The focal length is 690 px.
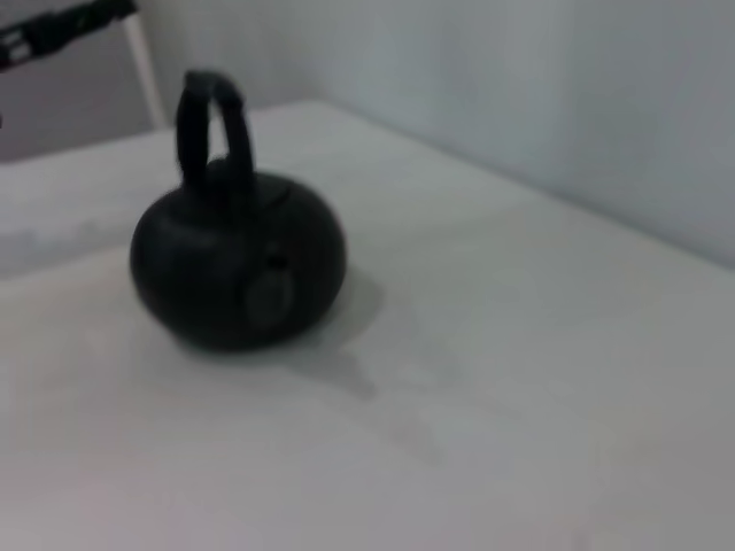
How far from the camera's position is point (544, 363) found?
1.258 ft

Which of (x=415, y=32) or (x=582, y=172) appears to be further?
(x=415, y=32)

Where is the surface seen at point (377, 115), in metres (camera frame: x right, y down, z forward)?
(0.002, -0.180, 0.775)

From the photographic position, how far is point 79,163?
30.07 inches

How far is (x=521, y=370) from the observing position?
37.9 centimetres

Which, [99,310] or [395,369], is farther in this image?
[99,310]

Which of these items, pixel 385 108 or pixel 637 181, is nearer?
pixel 637 181

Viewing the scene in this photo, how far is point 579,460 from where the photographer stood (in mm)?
319

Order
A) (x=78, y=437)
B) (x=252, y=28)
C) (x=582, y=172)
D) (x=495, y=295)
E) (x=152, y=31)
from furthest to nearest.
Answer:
(x=152, y=31), (x=252, y=28), (x=582, y=172), (x=495, y=295), (x=78, y=437)

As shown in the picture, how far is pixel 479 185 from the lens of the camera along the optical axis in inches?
23.88

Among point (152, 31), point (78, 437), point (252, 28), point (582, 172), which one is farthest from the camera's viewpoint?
point (152, 31)

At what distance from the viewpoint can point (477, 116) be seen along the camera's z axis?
2.052 ft

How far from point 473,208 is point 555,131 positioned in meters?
0.086

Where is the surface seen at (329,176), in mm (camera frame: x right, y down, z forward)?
(-44, -96, 661)

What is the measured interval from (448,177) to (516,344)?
0.264m

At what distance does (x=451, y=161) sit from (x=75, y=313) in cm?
36.0

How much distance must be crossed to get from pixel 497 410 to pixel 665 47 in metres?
0.260

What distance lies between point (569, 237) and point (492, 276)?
0.259ft

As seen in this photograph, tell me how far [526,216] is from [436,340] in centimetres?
17.7

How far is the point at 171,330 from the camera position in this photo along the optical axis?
40.3cm

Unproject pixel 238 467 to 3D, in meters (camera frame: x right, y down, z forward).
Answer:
(-0.066, 0.091, 0.335)

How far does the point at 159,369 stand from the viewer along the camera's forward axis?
412mm

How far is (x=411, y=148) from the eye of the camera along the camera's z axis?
27.77 inches
